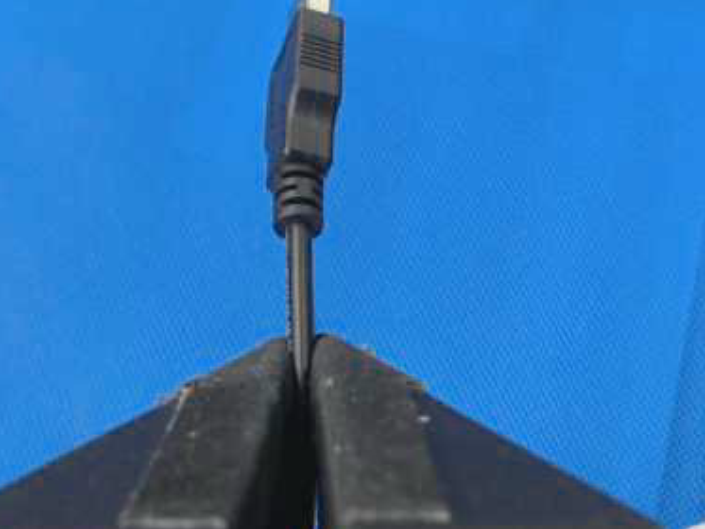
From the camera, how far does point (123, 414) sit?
0.27 meters

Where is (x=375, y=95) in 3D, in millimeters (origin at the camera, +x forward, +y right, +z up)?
(310, 6, 42)

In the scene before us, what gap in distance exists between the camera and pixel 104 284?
0.28m

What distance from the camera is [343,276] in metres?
0.28

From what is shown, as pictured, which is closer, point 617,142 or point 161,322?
point 161,322

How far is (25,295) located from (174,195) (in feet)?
0.14

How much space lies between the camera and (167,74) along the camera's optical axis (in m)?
0.31

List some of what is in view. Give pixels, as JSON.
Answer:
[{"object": "wire", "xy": [303, 267]}]

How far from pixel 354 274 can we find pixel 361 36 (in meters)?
0.07

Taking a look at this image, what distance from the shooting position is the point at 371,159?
0.30 meters

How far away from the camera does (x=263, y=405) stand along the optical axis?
0.11 meters

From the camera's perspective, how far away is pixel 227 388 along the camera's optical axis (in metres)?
0.12

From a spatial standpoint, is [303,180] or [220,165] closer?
[303,180]

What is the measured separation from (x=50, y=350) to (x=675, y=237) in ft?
0.48

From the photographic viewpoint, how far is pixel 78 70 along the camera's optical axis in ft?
1.02

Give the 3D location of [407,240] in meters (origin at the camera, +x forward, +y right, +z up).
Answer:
(0.290, 0.013, 0.005)

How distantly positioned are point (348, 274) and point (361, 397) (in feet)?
0.55

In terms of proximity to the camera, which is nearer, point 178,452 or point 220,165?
point 178,452
